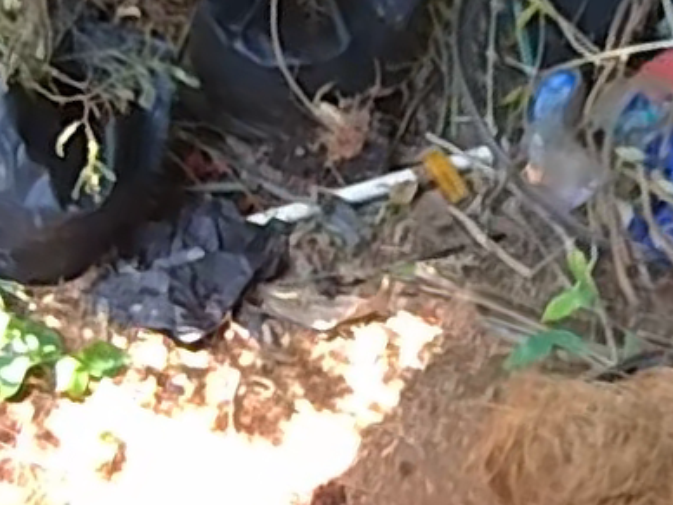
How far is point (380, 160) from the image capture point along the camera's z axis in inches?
46.99

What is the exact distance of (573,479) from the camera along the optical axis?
87.0 cm

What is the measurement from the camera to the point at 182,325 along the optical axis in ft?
3.337

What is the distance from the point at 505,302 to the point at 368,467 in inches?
10.30

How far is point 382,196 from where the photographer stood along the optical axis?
46.93 inches

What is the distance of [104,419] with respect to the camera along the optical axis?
3.097 feet

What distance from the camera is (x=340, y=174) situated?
117.3cm

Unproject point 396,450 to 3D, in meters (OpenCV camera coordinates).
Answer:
(0.053, 0.186, 0.962)

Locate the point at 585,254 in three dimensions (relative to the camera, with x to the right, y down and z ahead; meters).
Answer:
(0.234, 0.008, 1.092)

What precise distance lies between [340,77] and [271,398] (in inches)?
15.55

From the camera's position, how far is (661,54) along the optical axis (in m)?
1.224

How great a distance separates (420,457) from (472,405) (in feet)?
0.276

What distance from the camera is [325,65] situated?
3.871 ft

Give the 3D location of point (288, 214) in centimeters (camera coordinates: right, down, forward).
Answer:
(-5.8, -4.1, 115.2)

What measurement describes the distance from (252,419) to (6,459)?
9.58 inches

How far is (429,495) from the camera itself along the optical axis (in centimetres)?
93.3
